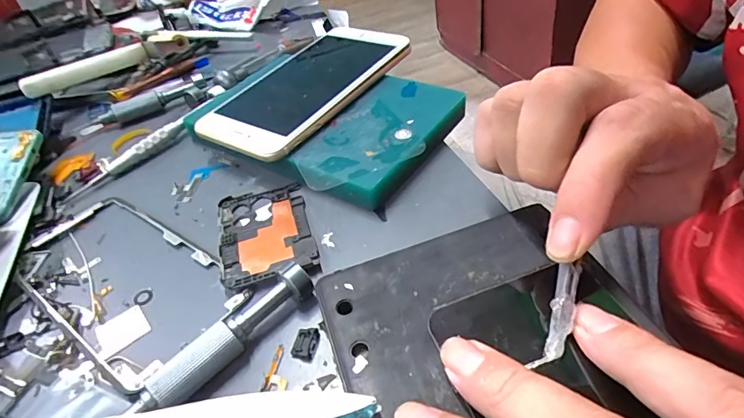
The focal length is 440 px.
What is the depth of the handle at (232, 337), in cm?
17.8
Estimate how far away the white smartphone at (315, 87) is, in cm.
30.3
